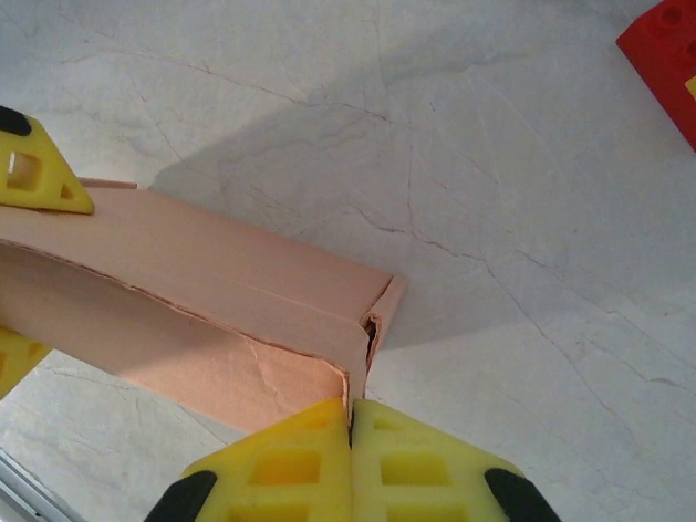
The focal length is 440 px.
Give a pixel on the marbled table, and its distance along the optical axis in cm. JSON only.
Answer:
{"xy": [547, 271], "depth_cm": 20.0}

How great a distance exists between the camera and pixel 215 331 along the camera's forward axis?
0.107 metres

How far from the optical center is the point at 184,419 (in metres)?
0.233

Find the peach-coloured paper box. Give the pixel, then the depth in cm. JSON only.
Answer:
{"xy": [204, 293], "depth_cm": 10.8}

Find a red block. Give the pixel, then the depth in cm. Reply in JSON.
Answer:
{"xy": [666, 51], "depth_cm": 17.1}

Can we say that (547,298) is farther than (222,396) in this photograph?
Yes

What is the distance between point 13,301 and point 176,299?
65 millimetres

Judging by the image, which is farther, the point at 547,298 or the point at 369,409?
the point at 547,298

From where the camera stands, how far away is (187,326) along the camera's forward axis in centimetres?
10.9

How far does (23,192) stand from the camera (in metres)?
0.122

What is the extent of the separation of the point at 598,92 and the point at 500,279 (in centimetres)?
9.3

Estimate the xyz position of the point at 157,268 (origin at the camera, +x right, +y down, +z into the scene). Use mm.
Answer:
(-51, 2, 116)

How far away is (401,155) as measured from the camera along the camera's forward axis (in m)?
0.209

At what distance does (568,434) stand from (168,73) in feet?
0.880

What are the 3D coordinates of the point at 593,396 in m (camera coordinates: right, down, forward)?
(0.112, 0.062, 0.198)

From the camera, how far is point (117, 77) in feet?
0.766

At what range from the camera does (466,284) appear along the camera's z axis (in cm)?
20.6

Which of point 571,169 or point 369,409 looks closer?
point 369,409

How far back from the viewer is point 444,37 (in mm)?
204

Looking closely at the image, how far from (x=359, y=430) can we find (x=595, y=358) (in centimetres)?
16.5
